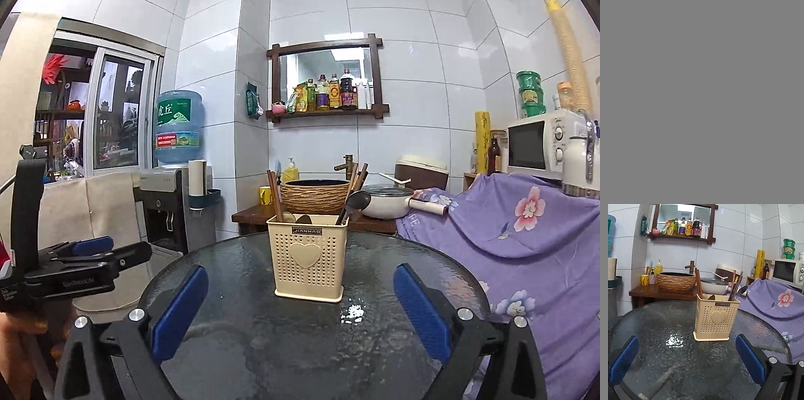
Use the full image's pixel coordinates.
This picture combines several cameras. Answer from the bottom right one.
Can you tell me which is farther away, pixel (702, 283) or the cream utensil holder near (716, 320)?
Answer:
For pixel (702, 283) versus the cream utensil holder near (716, 320), the deeper object is pixel (702, 283).
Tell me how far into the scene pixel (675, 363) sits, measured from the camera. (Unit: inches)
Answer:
The camera sees pixel (675, 363) at a depth of 11.5 inches.
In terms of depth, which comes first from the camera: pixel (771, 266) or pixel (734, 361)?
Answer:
In this photo, of pixel (771, 266) and pixel (734, 361), the one closer to the camera is pixel (734, 361).
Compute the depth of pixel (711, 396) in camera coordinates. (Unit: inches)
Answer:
The image puts pixel (711, 396) at a depth of 8.3 inches.
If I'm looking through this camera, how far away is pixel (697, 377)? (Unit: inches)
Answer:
The camera is separated from pixel (697, 377) by 10.3 inches.
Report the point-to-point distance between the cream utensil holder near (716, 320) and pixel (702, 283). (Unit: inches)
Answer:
Going straight from the cream utensil holder near (716, 320) to pixel (702, 283) covers 26.5 inches.
